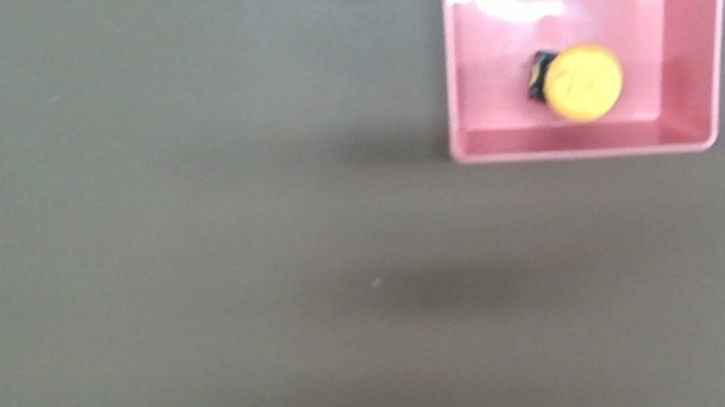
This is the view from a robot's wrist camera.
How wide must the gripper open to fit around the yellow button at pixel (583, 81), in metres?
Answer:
0.041 m.
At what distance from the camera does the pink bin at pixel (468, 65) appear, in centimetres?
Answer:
41.0 cm.
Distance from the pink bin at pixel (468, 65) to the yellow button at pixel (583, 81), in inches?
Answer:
3.8 in.
